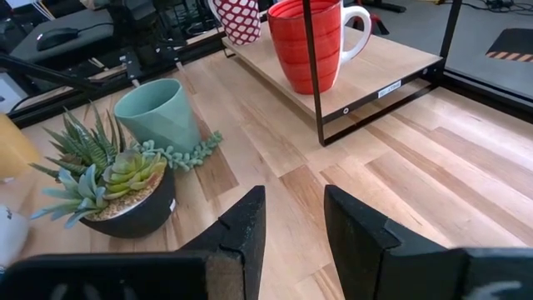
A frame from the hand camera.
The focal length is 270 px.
Select right or left: which side of the red mug at <330, 15> is the pale teal mug at <154, 113> on in the image?
[1] left [2] right

[1] left

Would going 100mm forward leave the gripper's fingertips short of the red mug at <330, 15>?
[1] Yes [2] No

[1] Yes

To reach the red mug at <330, 15>, does the gripper need to move down or up in the image?
[1] down [2] up

[2] up

